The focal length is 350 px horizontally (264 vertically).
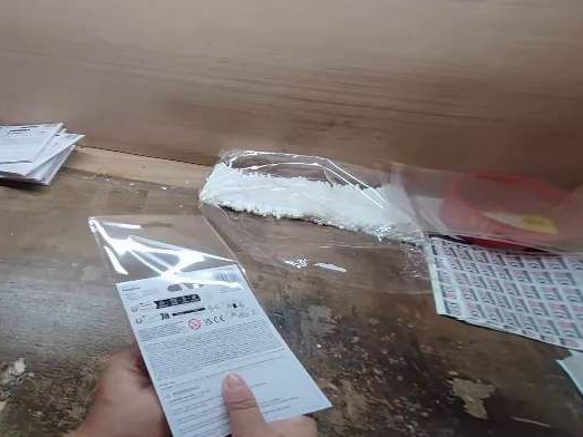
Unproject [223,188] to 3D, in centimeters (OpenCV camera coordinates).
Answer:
(-10.0, -6.3, 56.3)

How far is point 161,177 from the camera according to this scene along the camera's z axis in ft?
1.848

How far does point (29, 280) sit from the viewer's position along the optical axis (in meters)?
0.326

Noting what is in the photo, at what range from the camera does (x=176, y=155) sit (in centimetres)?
59.9

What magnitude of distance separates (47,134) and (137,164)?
161mm

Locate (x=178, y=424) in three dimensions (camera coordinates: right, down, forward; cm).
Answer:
(-6.7, 18.0, 21.2)

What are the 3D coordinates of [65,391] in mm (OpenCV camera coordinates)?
(-188, 208, 255)

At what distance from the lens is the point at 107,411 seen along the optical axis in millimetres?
204

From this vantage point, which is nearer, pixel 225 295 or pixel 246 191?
pixel 225 295

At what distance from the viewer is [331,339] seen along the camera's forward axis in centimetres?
42.7

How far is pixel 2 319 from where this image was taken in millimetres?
279

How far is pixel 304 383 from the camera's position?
272mm

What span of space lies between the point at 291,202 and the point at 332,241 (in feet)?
0.311

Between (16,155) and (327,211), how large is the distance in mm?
475

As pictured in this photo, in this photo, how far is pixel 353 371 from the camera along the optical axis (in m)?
0.406

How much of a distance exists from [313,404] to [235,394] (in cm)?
5.4

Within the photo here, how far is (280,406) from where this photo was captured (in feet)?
0.840

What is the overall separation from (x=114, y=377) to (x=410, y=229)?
47.9 cm

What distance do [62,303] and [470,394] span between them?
17.19 inches
